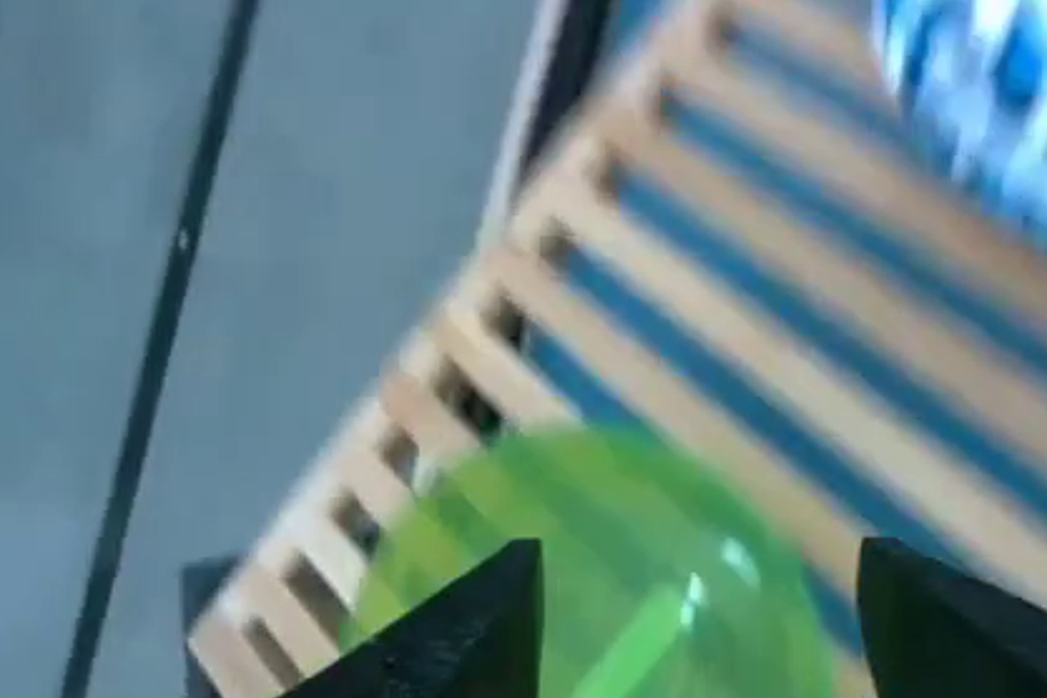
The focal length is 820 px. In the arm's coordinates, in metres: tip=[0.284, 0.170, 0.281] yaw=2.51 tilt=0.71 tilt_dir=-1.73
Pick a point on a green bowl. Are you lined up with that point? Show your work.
Green bowl: pixel (618, 633)
Spot straight below the gripper: (822, 615)
Error right in the picture ≈ -0.053 m
Error up in the picture ≈ -0.004 m
Picture right, in the arm's axes = (cos(yaw), sin(yaw)) = (cos(2.51), sin(2.51)) = (-0.807, 0.590)
Picture up, in the arm's axes = (-sin(yaw), cos(yaw)) = (-0.590, -0.807)
Move = error right · picture right + error up · picture up = -0.053 · (-0.807, 0.590) + (-0.004) · (-0.590, -0.807) = (0.045, -0.028) m
New position = tip + move = (0.284, 0.170) + (0.045, -0.028) = (0.329, 0.142) m
Distance to move = √(0.045² + (-0.028)²) = 0.053 m
Lined up (within 0.02 m)? 0.053 ≥ 0.02, so no
